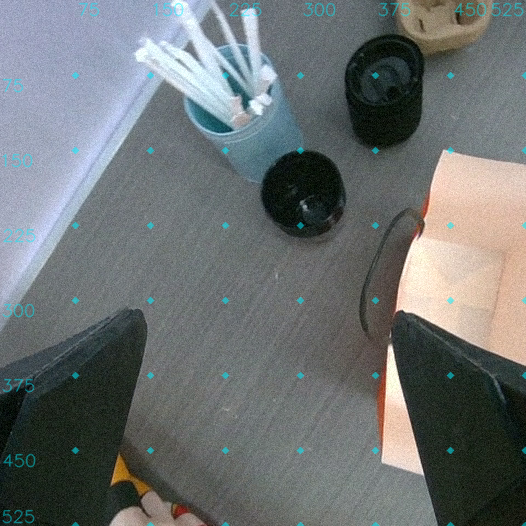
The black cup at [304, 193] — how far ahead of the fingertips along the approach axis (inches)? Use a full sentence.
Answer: Along where the gripper points, the separation between its tips and the black cup at [304, 193] is 12.8 inches.
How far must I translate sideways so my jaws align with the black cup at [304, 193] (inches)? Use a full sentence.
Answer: Seen from the wrist camera, the black cup at [304, 193] is offset from the fingertips by 1.5 inches to the right.
